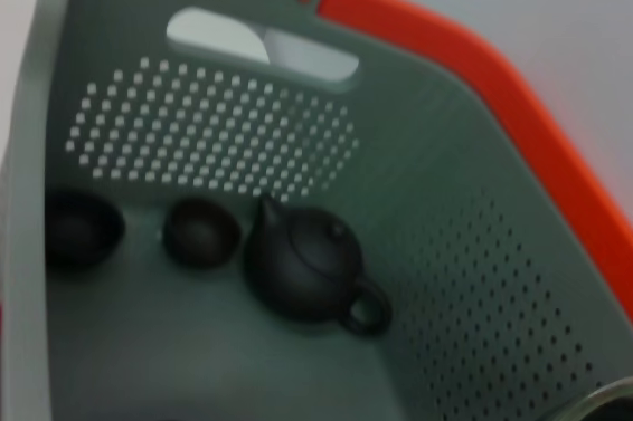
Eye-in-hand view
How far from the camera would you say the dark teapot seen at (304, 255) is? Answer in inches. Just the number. 16.4
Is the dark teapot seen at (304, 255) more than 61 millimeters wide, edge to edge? Yes
